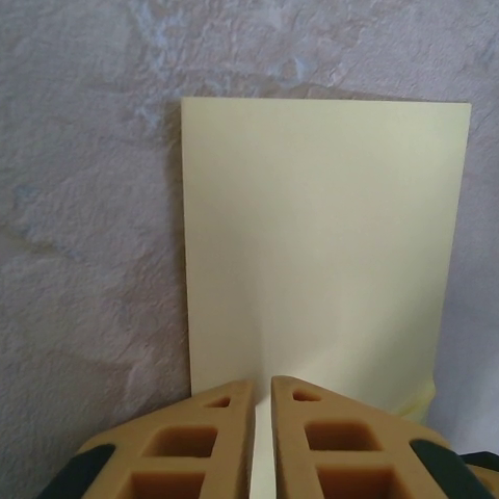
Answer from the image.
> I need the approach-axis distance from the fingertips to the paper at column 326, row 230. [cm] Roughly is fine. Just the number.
2
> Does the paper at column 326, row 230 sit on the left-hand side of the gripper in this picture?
No.
